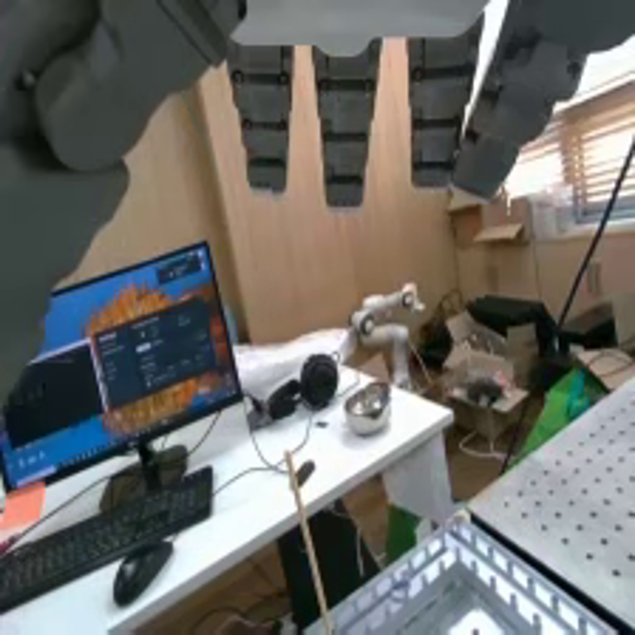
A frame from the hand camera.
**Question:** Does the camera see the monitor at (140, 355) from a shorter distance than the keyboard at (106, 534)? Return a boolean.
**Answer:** False

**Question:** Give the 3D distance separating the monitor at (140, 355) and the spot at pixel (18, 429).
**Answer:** 28.7cm or so.

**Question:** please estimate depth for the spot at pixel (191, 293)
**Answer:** Around 98.7cm.

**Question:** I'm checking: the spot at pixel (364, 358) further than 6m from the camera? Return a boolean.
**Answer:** False

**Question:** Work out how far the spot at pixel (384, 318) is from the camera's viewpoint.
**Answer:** Its depth is about 306.0cm.

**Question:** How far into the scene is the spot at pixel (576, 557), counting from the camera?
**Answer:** Approximately 39.7cm.

